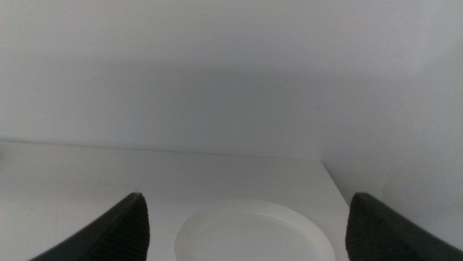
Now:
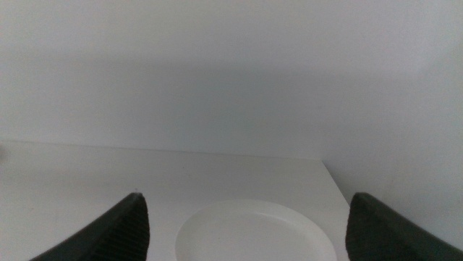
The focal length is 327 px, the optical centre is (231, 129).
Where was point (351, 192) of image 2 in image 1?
[350, 192]
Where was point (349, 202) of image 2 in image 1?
[348, 202]
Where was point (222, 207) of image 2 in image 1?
[221, 207]
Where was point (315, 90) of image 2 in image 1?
[314, 90]
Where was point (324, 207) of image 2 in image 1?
[323, 207]
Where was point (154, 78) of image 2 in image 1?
[153, 79]
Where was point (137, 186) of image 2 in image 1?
[136, 186]
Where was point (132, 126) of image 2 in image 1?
[132, 127]
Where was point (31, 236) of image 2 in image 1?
[31, 236]
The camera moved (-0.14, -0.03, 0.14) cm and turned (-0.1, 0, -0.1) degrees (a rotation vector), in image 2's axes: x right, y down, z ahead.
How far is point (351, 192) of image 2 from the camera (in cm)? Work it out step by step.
Same point in image 1: (350, 192)
Lens distortion: small
With the camera's turn undone = (350, 192) rotated by (0.1, 0, 0.1) degrees = (350, 192)
Parallax in x = 350 - 351 = -1 px, too small to triangulate
Estimated depth ≈ 71.9 cm
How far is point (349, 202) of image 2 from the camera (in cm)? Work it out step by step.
Same point in image 1: (348, 202)
Lens distortion: small
With the camera's turn undone = (348, 202) rotated by (0.1, 0, 0.1) degrees = (348, 202)
Parallax in x = 348 - 349 = -1 px, too small to triangulate
Estimated depth ≈ 71.4 cm
